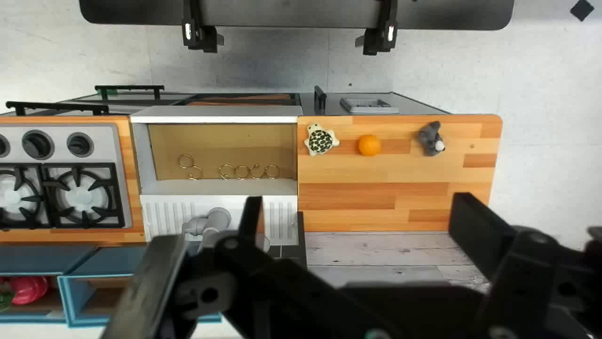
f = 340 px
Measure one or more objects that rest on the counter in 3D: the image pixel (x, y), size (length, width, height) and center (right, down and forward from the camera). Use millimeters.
gray plush toy: [429, 136], [60, 37, 39], [247, -57, 661] mm
orange ball: [368, 145], [39, 35, 27], [132, -50, 672] mm
turtle toy: [320, 141], [60, 58, 16], [35, -62, 674] mm

